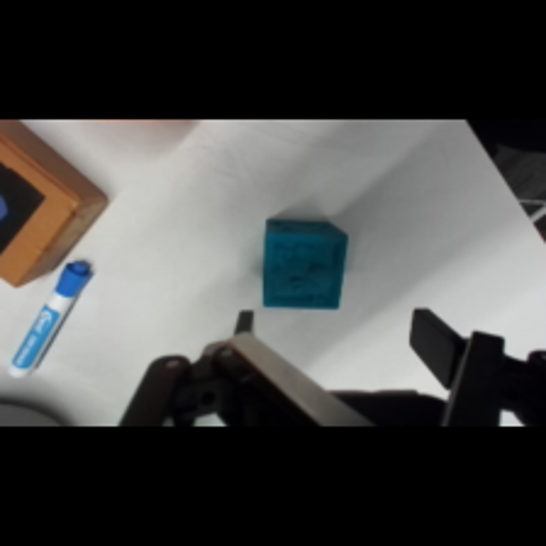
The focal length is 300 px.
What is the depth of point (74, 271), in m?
0.24
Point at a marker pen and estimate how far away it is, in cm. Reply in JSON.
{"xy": [52, 315], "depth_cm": 24.4}
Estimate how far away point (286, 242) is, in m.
0.19
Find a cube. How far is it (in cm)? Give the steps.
Position in the image: (305, 264)
Endpoints: (264, 264), (344, 264)
Size in pixels = 344 − 264 = 80 px
Real size ≈ 5.4 cm
Depth = focal length × real size / size in pixels = 300 × 5.4 / 80 = 20.2 cm
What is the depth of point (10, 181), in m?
0.19
